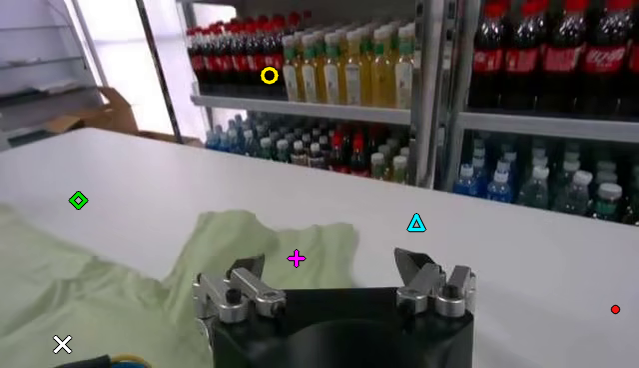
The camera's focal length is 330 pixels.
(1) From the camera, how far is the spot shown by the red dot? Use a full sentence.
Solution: Along the camera's viewing axis, the spot shown by the red dot is 8.7 in out.
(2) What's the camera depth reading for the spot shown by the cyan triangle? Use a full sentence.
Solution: From the lens, the spot shown by the cyan triangle is about 12.8 in away.
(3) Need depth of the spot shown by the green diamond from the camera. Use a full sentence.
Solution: The z-distance from the camera to the spot shown by the green diamond is 17.3 in.
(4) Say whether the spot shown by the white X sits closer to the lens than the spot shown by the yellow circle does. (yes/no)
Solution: yes
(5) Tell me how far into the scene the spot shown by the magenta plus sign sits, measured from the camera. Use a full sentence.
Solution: The range from the camera to the spot shown by the magenta plus sign is 11.7 in.
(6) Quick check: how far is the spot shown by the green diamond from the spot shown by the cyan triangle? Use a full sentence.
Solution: A string stretched from the spot shown by the green diamond to the spot shown by the cyan triangle would measure 17.2 in.
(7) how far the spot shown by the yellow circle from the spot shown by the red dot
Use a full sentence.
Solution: The segment joining the spot shown by the yellow circle and the spot shown by the red dot has a length of 40.6 in.
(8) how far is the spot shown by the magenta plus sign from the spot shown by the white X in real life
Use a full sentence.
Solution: Between the spot shown by the white X and the spot shown by the magenta plus sign, the distance is 7.2 in.
